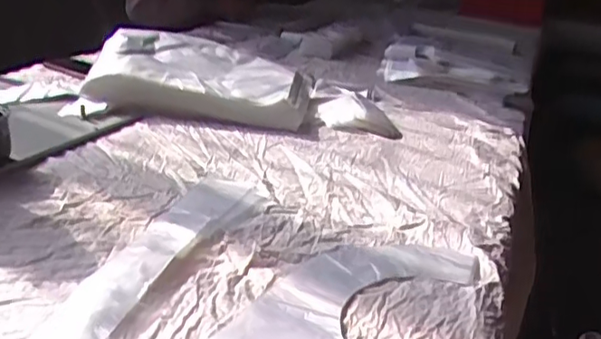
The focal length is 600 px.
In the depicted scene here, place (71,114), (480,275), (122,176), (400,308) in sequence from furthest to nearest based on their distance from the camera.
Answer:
1. (71,114)
2. (122,176)
3. (480,275)
4. (400,308)

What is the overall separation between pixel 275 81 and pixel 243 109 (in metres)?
0.122

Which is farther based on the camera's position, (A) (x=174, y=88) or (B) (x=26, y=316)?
(A) (x=174, y=88)

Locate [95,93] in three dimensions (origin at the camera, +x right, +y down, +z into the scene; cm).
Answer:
(-34.7, -12.8, 102.2)

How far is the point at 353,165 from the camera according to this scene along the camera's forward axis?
89.3 cm

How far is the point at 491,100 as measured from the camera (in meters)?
1.287

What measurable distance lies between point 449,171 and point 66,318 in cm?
59.8

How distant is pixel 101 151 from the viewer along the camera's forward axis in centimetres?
85.2

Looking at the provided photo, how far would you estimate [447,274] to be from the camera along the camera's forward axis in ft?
2.070

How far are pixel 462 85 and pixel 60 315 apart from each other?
1021 millimetres

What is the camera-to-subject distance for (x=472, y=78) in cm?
135.6

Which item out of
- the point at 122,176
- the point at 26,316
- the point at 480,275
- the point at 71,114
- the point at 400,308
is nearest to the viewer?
the point at 26,316

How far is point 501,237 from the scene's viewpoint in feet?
2.426

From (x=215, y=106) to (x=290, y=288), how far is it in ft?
1.569

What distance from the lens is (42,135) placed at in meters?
0.917

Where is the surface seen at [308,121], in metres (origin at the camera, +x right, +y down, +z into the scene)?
(0.013, -0.082, 1.025)

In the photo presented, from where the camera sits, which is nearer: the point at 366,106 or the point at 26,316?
the point at 26,316

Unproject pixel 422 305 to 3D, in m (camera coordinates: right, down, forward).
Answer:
(0.118, 0.132, 0.586)

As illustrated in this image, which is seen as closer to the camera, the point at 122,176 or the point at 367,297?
the point at 367,297

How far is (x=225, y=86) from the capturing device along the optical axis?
1.042 metres

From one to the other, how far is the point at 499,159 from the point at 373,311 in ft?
1.710

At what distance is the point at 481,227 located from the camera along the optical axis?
2.449 ft

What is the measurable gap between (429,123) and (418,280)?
1.799 ft
